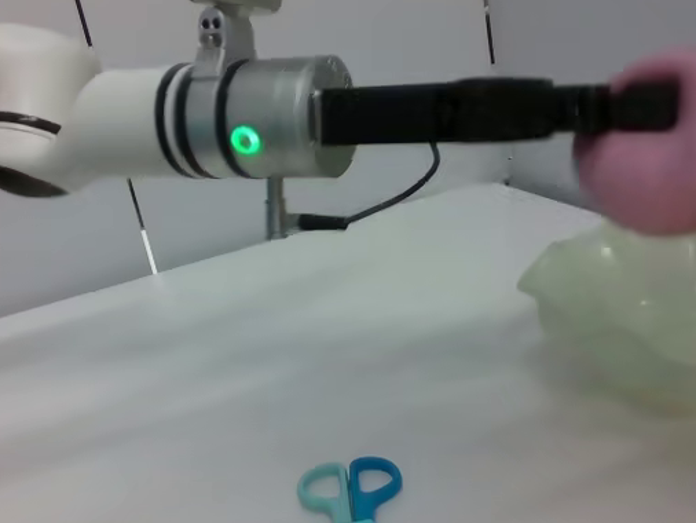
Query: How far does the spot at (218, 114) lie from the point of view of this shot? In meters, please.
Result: 0.386 m
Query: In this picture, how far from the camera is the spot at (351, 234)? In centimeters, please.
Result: 84.6 cm
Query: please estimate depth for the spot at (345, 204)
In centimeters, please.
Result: 90.6 cm
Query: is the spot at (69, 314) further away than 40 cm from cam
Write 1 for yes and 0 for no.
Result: 1
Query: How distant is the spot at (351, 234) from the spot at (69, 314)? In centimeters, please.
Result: 28.4 cm
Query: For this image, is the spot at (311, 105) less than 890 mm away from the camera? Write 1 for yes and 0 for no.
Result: 1
